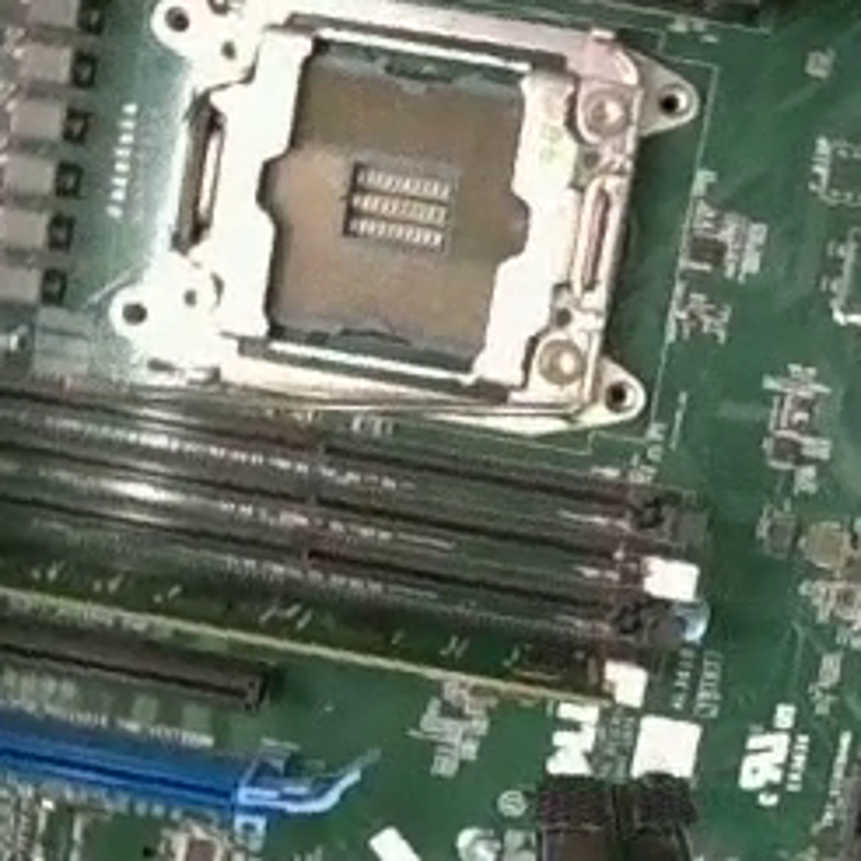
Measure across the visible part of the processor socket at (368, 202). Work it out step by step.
Actual size ≈ 8.5 cm
Edges: (177, 175), (621, 239)
Apparent size = √((621 - 177)² + (239 - 175)²) = 449 px
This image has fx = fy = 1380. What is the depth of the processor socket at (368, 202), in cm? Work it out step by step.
Depth = focal length × actual size / apparent size = 1380 × 8.5 / 449 = 26.1 cm
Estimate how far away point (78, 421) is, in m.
0.270
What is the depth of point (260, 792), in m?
0.262
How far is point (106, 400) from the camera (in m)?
0.268
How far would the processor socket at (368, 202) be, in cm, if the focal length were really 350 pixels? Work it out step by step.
Depth = focal length × actual size / apparent size = 350 × 8.5 / 449 = 6.6 cm
